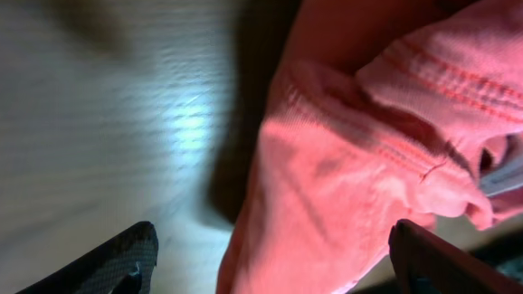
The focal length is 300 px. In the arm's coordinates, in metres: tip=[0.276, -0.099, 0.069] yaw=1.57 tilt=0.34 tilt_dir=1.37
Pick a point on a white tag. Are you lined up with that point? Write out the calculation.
White tag: at (514, 175)
Going straight down, the gripper lands at: (223, 121)
Error right in the image ≈ 0.128 m
Error up in the image ≈ -0.012 m
Image right, in the arm's axes = (cos(yaw), sin(yaw)) = (cos(1.57), sin(1.57)) = (0.001, 1.000)
Image up, in the arm's axes = (-sin(yaw), cos(yaw)) = (-1.000, 0.001)
Move = error right * image right + error up * image up = 0.128 * (0.001, 1.000) + (-0.012) * (-1.000, 0.001) = (0.012, 0.128) m
New position = tip + move = (0.276, -0.099) + (0.012, 0.128) = (0.288, 0.029) m
Distance to move = sqrt(0.012^2 + 0.128^2) = 0.129 m
Lined up (within 0.02 m)? 0.129 >= 0.02, so no
